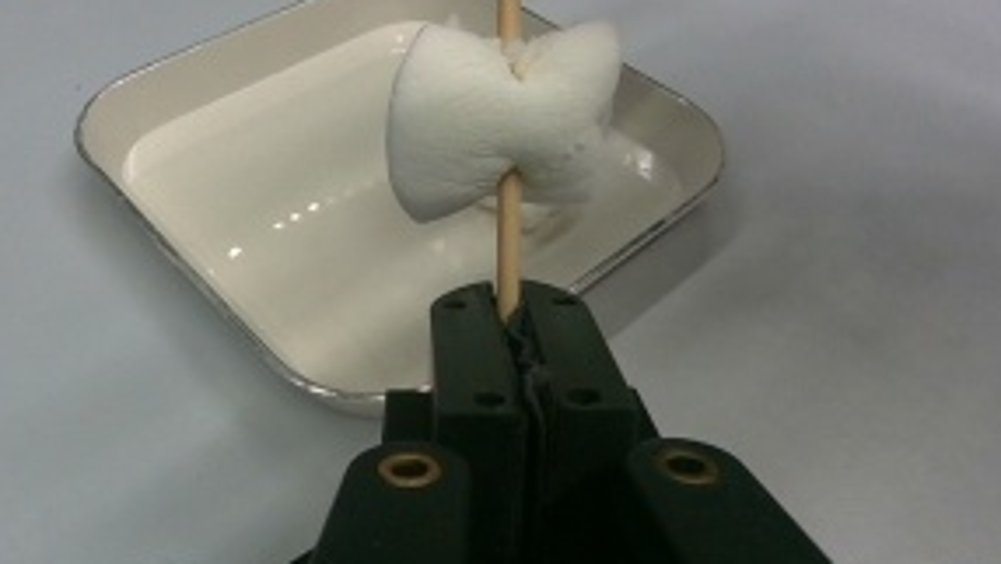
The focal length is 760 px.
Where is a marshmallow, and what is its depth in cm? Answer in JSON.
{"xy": [495, 110], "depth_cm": 11.5}
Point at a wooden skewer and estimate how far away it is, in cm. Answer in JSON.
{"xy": [505, 190], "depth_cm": 12.2}
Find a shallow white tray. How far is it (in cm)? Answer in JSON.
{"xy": [232, 138], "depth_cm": 24.4}
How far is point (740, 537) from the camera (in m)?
0.063
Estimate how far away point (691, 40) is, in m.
0.286
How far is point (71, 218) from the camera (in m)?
0.224
